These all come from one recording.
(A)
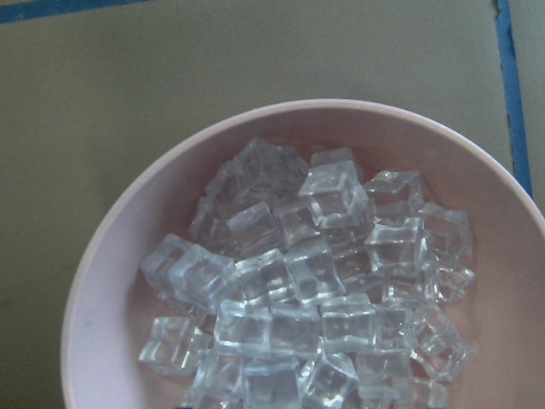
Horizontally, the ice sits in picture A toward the left.
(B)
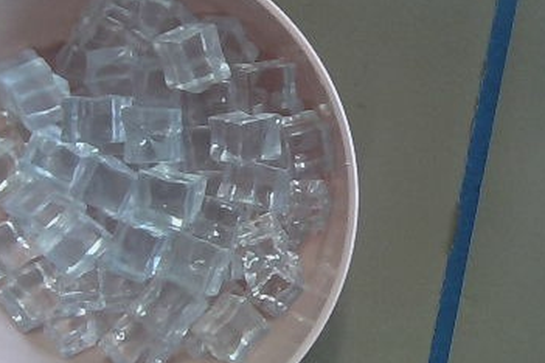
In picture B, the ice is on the left.
